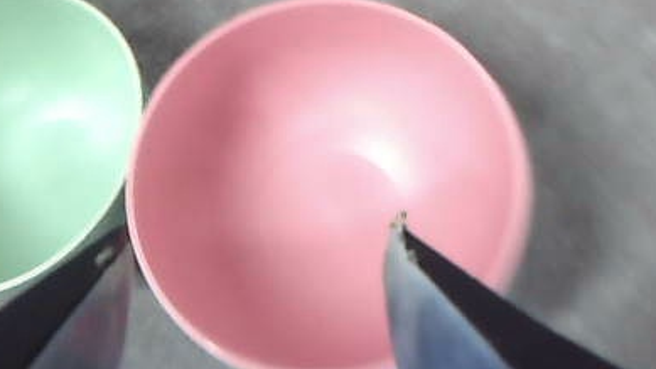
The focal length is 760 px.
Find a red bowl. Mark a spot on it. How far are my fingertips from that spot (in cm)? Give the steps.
Where the fingertips would meet: pixel (259, 245), depth ≈ 13.4 cm
Red bowl: pixel (326, 179), depth ≈ 36.4 cm
Forward = object depth − fingertip depth = 36.4 − 13.4 = 23.0 cm
Right of the fingertips ≈ 3.2 cm
Down from the fingertips ≈ 1.3 cm
Straight-line distance = √(forward² + right² + down²) = √(23.0² + 3.2² + 1.3²) = 23.3 cm
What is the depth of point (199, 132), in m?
0.327
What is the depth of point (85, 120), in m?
0.415
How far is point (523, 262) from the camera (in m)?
0.343
